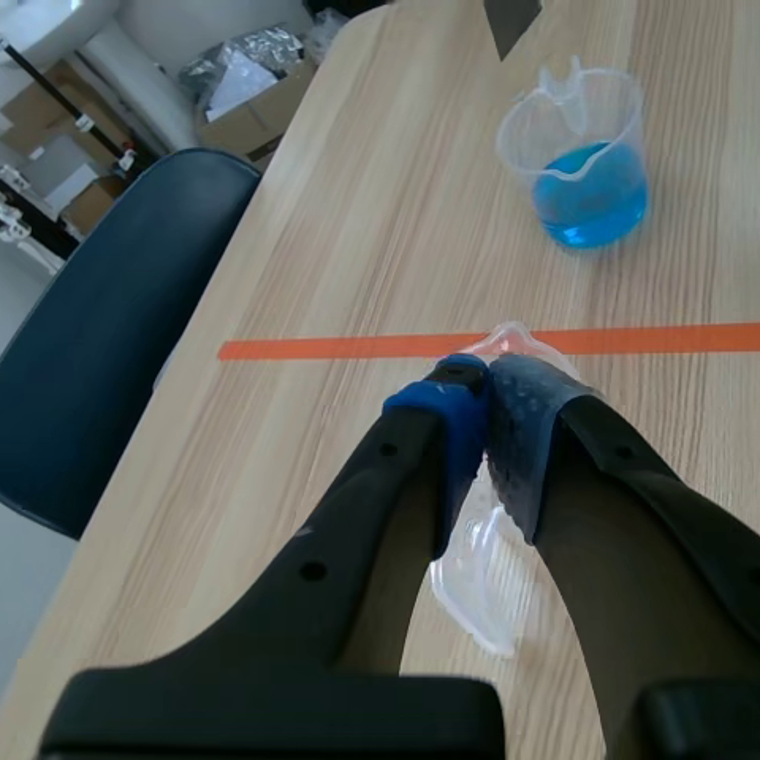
[request] I'm about to grab the measuring cup near <569, 141>. How wide is it?
[reply] 3.5 inches.
